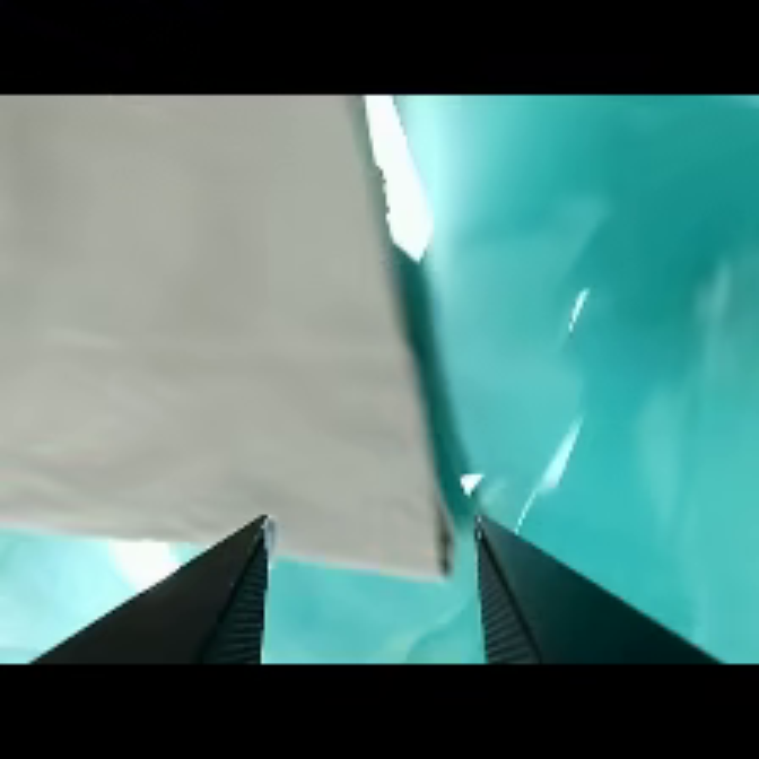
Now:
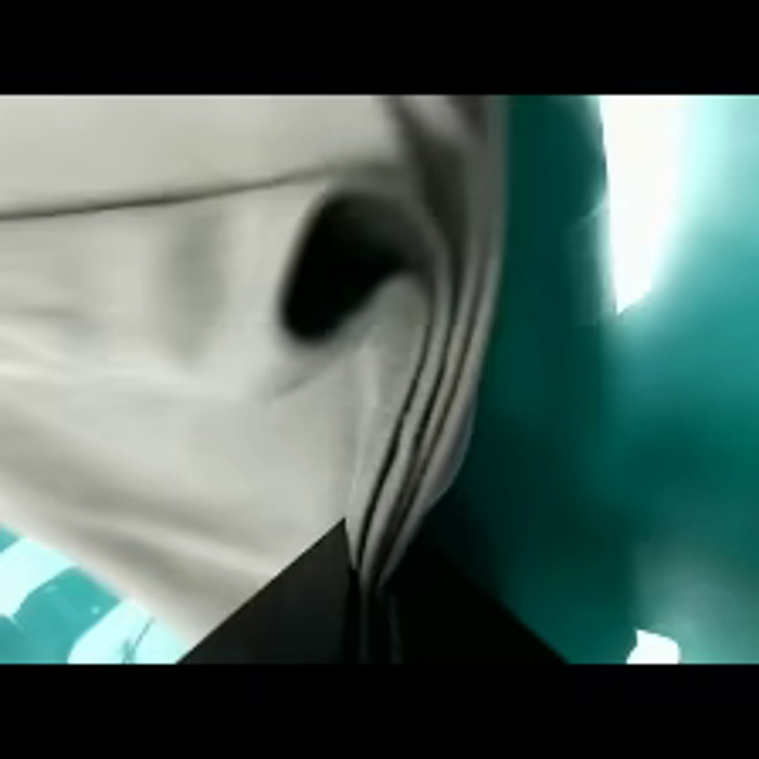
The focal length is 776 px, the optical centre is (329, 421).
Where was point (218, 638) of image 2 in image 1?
on the gripper
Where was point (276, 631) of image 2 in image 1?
on the gripper
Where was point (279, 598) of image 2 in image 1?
on the gripper
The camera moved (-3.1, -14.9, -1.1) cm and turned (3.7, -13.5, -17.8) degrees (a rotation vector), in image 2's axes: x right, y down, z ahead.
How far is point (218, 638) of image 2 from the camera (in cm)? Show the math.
Same point in image 1: it moves with the camera, so can't triangulate
Estimated depth ≈ 10.9 cm
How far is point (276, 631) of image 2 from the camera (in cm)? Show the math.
Same point in image 1: it moves with the camera, so can't triangulate
Estimated depth ≈ 11.1 cm
